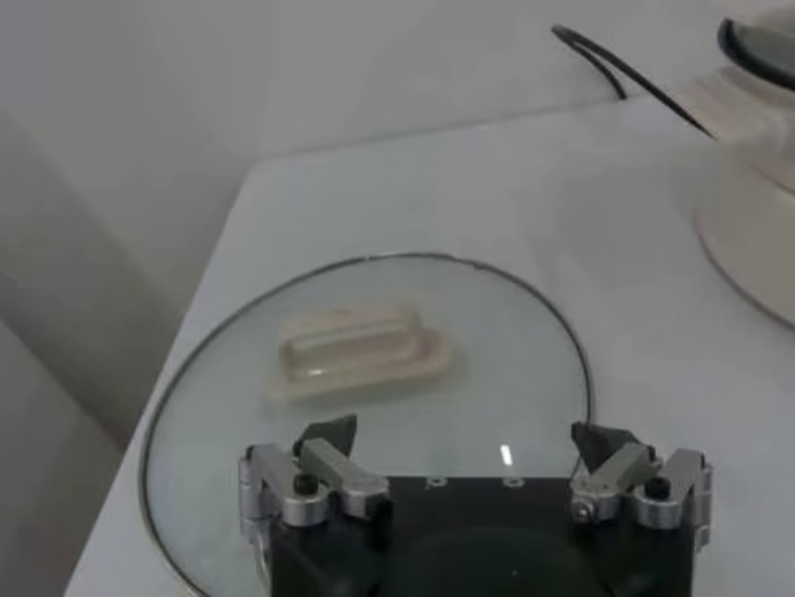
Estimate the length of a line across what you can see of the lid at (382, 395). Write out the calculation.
Actual size ≈ 26.8 cm
Opposite edges: (141, 489), (566, 324)
Size in pixels = sqrt((566 - 141)^2 + (489 - 324)^2) = 456 px
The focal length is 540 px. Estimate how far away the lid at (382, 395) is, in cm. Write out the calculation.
Depth = focal length * actual size / size in pixels = 540 * 26.8 / 456 = 31.7 cm
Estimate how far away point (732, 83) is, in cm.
28.7
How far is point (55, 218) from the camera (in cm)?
62.0
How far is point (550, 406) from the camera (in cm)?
29.8
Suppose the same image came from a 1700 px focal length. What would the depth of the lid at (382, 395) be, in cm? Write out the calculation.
Depth = focal length * actual size / size in pixels = 1700 * 26.8 / 456 = 99.9 cm
